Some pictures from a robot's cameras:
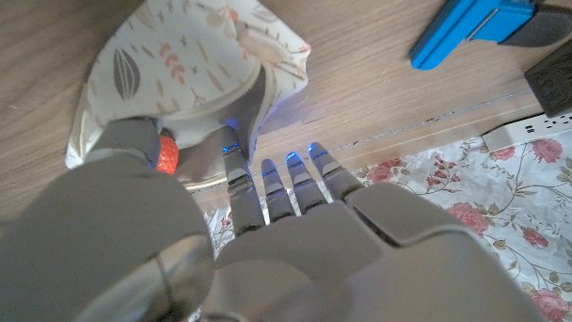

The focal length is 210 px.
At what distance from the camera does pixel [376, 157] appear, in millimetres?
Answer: 489
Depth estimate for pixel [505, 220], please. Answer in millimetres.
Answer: 483
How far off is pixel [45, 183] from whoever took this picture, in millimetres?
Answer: 211
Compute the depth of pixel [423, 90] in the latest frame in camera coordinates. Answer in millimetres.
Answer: 235
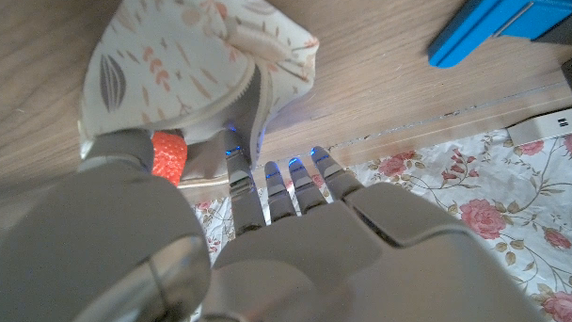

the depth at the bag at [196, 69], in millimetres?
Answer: 81
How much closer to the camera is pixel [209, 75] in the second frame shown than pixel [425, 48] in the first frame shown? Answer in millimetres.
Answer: 70
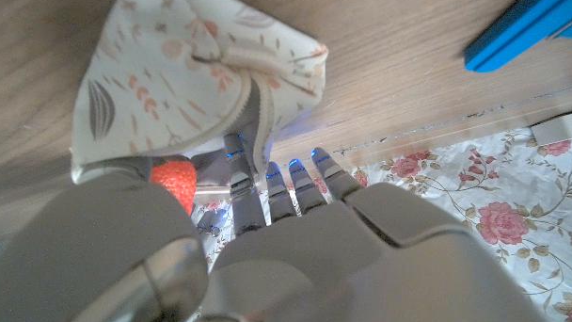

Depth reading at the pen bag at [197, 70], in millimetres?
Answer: 73
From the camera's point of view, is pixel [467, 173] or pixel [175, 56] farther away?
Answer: pixel [467, 173]
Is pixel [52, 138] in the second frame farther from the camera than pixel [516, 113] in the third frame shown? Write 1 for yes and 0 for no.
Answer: 0
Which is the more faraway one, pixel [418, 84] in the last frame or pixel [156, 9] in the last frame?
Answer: pixel [418, 84] in the last frame
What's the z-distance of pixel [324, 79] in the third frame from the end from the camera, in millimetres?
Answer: 171
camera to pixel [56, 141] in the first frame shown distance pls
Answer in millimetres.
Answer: 155
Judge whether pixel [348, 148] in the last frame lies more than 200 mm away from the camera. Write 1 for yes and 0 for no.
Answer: 1
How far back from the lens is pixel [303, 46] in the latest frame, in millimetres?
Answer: 88
